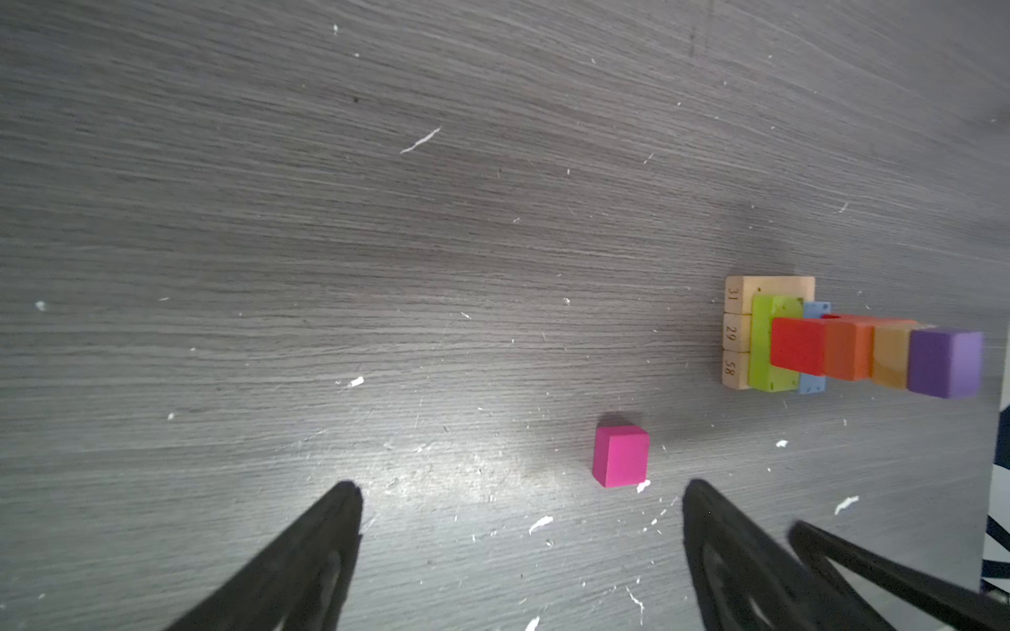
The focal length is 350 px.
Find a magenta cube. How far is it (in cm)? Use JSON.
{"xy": [622, 443], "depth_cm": 21.4}
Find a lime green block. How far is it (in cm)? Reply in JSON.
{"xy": [769, 377], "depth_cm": 23.3}
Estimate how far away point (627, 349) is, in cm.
22.6
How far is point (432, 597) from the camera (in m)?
0.190
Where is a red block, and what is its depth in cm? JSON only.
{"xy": [797, 336], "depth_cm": 21.6}
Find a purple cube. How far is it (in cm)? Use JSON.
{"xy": [931, 351], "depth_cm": 17.4}
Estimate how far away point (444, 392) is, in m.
0.186
